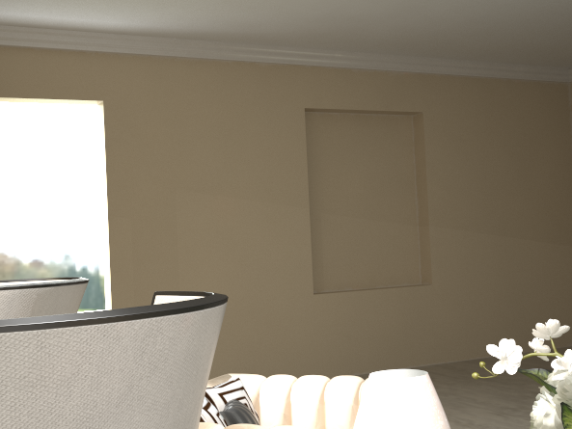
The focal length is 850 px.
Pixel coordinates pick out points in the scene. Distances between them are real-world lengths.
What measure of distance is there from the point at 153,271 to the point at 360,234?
1.67m

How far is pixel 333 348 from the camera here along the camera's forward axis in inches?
241

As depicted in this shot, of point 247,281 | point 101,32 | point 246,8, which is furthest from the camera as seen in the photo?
point 247,281

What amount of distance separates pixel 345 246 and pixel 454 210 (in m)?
0.96

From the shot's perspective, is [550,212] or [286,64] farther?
[550,212]

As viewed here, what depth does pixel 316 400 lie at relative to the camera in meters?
2.65

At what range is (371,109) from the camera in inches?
251

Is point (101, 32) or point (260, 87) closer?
point (101, 32)

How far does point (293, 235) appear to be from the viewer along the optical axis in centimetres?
603

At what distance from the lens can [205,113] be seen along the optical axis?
579cm

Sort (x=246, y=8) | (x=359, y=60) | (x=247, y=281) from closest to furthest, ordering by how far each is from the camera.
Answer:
(x=246, y=8), (x=247, y=281), (x=359, y=60)

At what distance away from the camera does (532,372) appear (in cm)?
180

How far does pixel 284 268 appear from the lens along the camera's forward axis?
598 centimetres

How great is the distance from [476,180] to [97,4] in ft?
11.0

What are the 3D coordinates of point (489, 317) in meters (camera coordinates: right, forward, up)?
(1.62, 6.75, -0.82)

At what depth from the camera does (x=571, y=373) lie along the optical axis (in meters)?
1.67

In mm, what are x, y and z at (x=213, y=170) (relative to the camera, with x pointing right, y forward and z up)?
(-487, 5792, 300)

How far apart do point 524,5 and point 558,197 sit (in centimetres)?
242

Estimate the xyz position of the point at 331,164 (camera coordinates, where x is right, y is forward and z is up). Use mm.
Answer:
(339, 6359, 374)

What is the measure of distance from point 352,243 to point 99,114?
208cm

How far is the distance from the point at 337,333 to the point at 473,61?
2.45m

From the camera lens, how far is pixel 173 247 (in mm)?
5639

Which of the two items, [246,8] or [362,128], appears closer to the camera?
[246,8]
